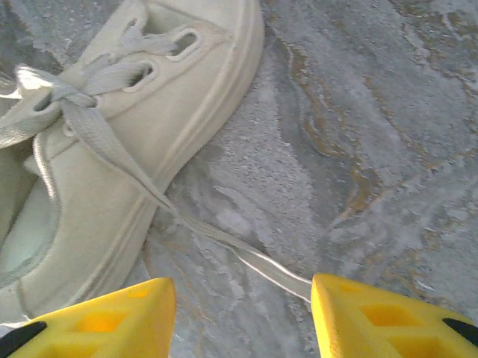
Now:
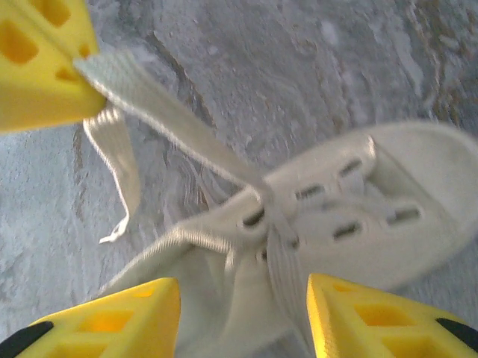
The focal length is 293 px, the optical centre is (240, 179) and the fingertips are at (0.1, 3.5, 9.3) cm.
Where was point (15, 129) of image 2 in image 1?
out of view
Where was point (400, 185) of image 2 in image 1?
[175, 21]
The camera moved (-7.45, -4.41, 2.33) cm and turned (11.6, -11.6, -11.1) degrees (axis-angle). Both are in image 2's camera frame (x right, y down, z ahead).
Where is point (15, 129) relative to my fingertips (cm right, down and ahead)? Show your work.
Same point in image 1: out of view, so can't triangulate
Depth ≈ 9.5 cm
Right of the camera = (x - centre x) * depth / focal length = (15 - 240) * 9.5 / 293 = -7.3 cm
Down from the camera = (y - centre y) * depth / focal length = (129 - 179) * 9.5 / 293 = -1.6 cm
From the fingertips = (right, down, depth) - fingertips = (-7.3, -1.6, 9.5) - (0.1, 3.5, 9.3) = (-7.4, -5.1, 0.2) cm
Would closing now pinch that exact spot? no
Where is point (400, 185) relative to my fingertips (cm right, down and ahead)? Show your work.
Same point in image 1: (175, 21)
Lens distortion: small
Without the rotation = (175, 21) rotated by (-11.6, 11.6, 11.1) degrees = (261, 89)
Shift in x = 261 - 400 = -139 px
Pixels from centre = 261 - 240 = 21 px
Depth = (focal length * move right - pixels from centre * move ahead) / shift = (293 * (-7.45) - 21 * 2.33) / (-139) = (-2182.85 - 48.93) / (-139) = -2231.78 / (-139) = 16.1 cm
Right of the camera ≈ 9.0 cm
Down from the camera ≈ 0.3 cm
From the fingertips = (right, down, depth) - fingertips = (9.0, 0.3, 16.1) - (0.1, 3.5, 9.3) = (8.9, -3.2, 6.8) cm
Would closing now pinch that exact spot? no
